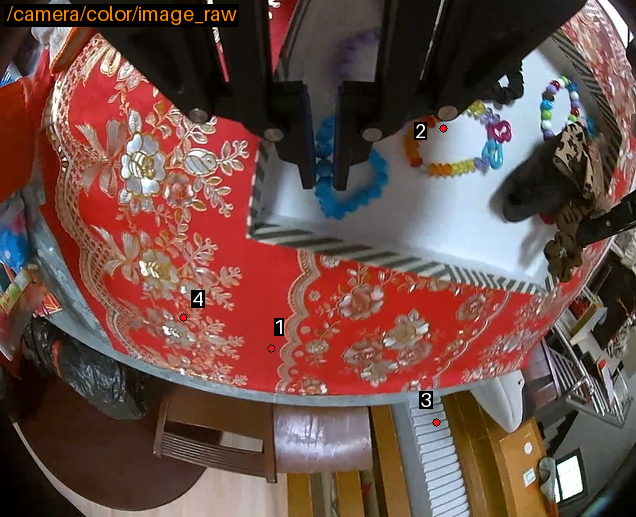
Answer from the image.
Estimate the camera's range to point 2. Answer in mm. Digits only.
138
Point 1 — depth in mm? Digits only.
265
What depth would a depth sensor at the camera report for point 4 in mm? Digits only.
229
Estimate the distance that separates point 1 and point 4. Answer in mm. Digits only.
110
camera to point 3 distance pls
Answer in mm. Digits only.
778
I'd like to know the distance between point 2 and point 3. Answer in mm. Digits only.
1147
